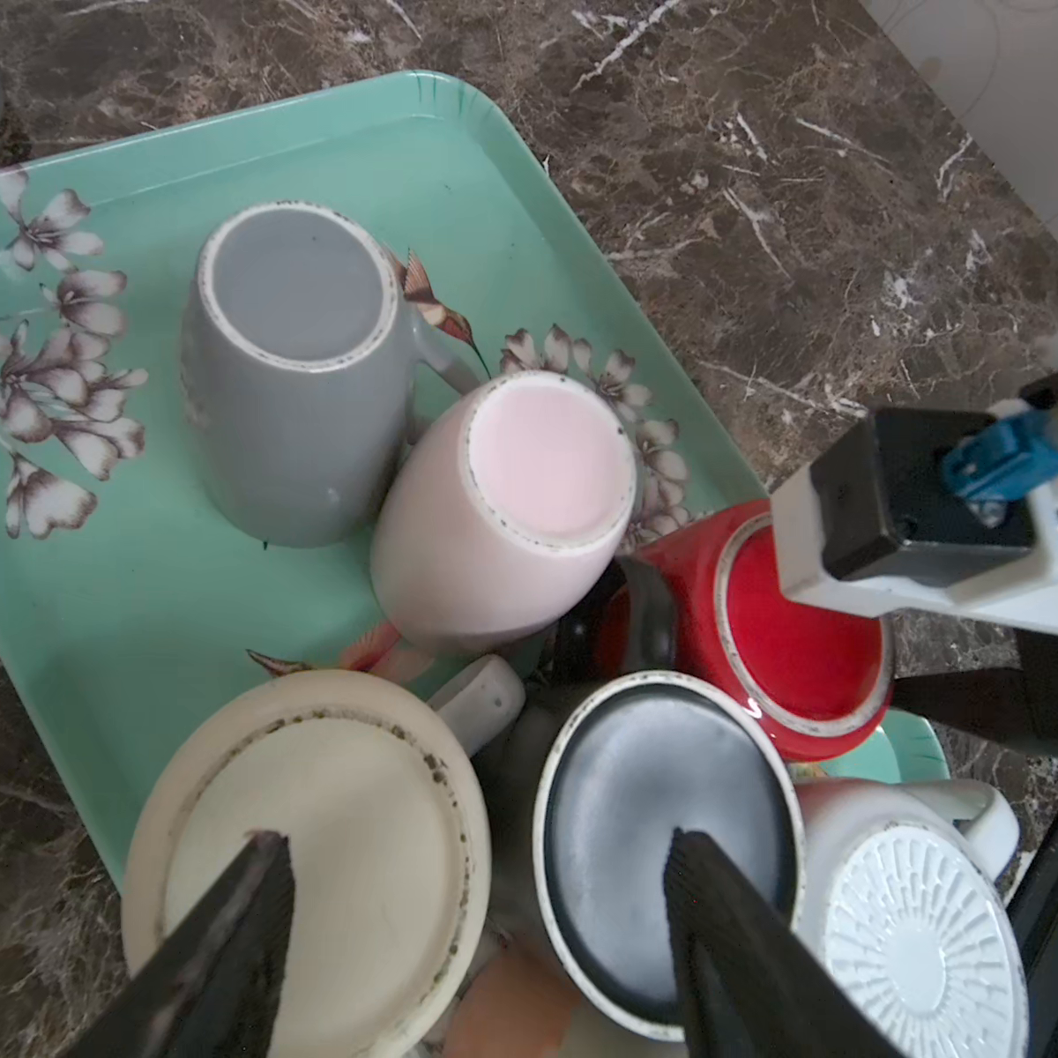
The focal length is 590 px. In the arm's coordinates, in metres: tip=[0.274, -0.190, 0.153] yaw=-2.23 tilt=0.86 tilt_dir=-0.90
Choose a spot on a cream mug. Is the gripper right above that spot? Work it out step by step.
Cream mug: at (318, 843)
Spot straight below the gripper: (431, 835)
Error right in the image ≈ -0.024 m
Error up in the image ≈ -0.001 m
Image right, in the arm's axes = (cos(yaw), sin(yaw)) = (cos(-2.23), sin(-2.23)) = (-0.612, -0.790)
Image up, in the arm's axes = (-sin(yaw), cos(yaw)) = (0.790, -0.612)
Move = error right · image right + error up · image up = -0.024 · (-0.612, -0.790) + (-0.001) · (0.790, -0.612) = (0.014, 0.020) m
New position = tip + move = (0.274, -0.190) + (0.014, 0.020) = (0.288, -0.170) m
Distance to move = √(0.014² + 0.020²) = 0.024 m
Lined up (within 0.02 m)? 0.024 ≥ 0.02, so no
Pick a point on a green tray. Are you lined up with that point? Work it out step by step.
Green tray: at (118, 587)
Spot straight below the gripper: (431, 835)
Error right in the image ≈ -0.101 m
Error up in the image ≈ 0.072 m
Image right, in the arm's axes = (cos(yaw), sin(yaw)) = (cos(-2.23), sin(-2.23)) = (-0.612, -0.790)
Image up, in the arm's axes = (-sin(yaw), cos(yaw)) = (0.790, -0.612)
Move = error right · image right + error up · image up = -0.101 · (-0.612, -0.790) + 0.072 · (0.790, -0.612) = (0.119, 0.036) m
New position = tip + move = (0.274, -0.190) + (0.119, 0.036) = (0.393, -0.154) m
Distance to move = √(0.119² + 0.036²) = 0.124 m
Lined up (within 0.02 m)? 0.124 ≥ 0.02, so no
